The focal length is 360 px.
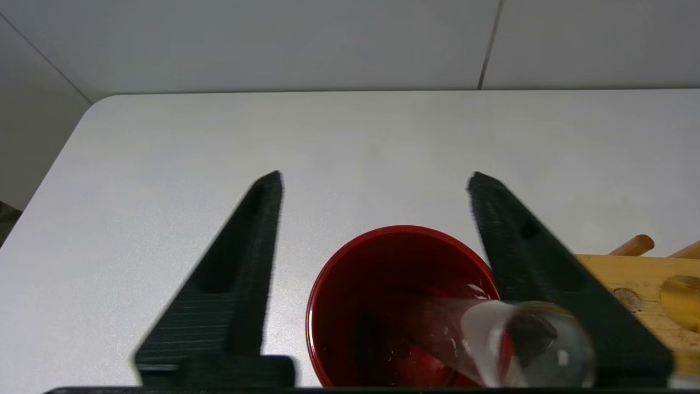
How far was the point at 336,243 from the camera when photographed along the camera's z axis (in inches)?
10.47

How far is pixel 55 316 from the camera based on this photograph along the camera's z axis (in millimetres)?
262

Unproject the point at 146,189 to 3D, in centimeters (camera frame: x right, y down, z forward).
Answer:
(-17.8, -0.7, 31.2)

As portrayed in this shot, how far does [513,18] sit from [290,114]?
19.7 cm

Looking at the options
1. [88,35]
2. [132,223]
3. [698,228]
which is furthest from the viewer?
[88,35]

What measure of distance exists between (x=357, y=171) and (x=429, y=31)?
0.12 metres

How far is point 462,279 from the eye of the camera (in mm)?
169

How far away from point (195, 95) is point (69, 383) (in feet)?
0.86

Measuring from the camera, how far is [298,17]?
280mm

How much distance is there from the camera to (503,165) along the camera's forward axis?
0.28 metres

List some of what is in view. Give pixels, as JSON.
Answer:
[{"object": "emptied glass tube", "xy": [495, 342]}, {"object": "dark red cup", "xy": [397, 305]}]

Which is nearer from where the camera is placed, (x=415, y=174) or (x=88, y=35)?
(x=415, y=174)

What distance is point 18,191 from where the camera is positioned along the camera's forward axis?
66.7 centimetres

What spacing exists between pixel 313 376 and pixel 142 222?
188 mm

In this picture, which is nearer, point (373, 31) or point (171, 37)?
point (373, 31)

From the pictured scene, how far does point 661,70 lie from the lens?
0.29m

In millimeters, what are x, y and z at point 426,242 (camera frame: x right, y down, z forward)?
(35, 21, 166)

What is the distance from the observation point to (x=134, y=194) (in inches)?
12.22
